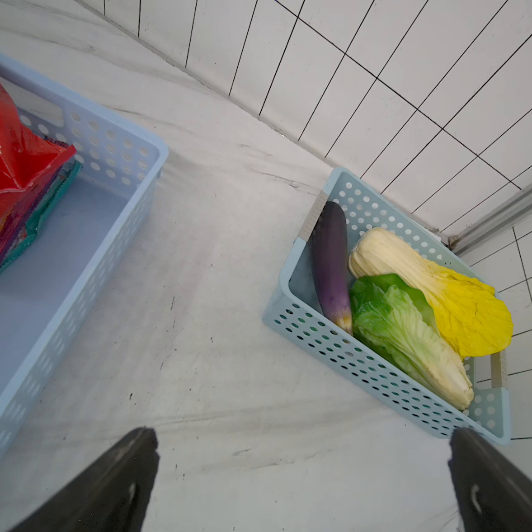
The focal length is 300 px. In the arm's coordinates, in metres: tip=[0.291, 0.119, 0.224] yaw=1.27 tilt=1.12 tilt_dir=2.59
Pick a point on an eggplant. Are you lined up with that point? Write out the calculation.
Eggplant: at (329, 240)
Spot straight below the gripper: (190, 472)
Error right in the image ≈ 0.109 m
Error up in the image ≈ 0.228 m
Image right, in the arm's axes = (cos(yaw), sin(yaw)) = (cos(1.27), sin(1.27)) = (0.296, 0.955)
Image up, in the arm's axes = (-sin(yaw), cos(yaw)) = (-0.955, 0.296)
Move = error right · image right + error up · image up = 0.109 · (0.296, 0.955) + 0.228 · (-0.955, 0.296) = (-0.185, 0.172) m
Goal = tip + move = (0.291, 0.119) + (-0.185, 0.172) = (0.106, 0.291) m
Length of the move = √((-0.185)² + 0.172²) = 0.253 m
Lined up (within 0.02 m)? 0.253 ≥ 0.02, so no
